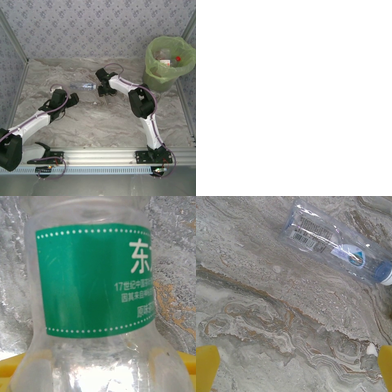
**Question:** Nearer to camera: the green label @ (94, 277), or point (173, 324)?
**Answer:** That's the green label @ (94, 277).

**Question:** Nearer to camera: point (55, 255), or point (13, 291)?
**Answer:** That's point (55, 255).

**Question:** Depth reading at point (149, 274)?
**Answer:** Maybe 2.9 inches.

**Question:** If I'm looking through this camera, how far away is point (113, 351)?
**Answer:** 2.7 inches.

